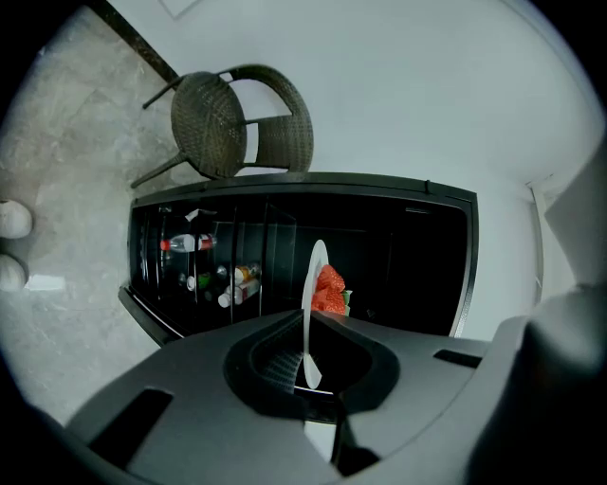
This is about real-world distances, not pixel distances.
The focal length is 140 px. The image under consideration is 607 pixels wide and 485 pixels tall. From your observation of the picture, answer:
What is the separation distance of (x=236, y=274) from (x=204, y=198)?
0.280 meters

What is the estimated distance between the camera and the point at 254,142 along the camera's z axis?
60.3cm

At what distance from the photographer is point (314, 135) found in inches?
26.20

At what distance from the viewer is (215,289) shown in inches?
16.86

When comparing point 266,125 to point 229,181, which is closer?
point 229,181

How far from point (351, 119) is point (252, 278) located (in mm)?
909

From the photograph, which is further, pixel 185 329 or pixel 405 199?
pixel 185 329

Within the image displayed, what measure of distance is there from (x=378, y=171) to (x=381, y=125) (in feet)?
0.910

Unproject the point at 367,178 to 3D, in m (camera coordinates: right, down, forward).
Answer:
(0.090, -0.090, 0.186)

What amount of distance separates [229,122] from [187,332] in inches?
29.58

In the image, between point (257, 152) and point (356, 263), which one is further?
point (257, 152)

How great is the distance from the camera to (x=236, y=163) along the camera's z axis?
0.562 meters

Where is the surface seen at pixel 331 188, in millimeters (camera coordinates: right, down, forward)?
(38, -77, 196)

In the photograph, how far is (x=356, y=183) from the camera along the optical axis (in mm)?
189

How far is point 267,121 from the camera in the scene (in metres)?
0.562

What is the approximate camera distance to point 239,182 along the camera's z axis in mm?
228

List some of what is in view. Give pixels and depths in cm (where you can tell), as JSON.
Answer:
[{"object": "strawberries", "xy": [330, 291], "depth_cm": 12.3}, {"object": "plate", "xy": [310, 284]}]

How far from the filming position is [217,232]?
22.45 inches
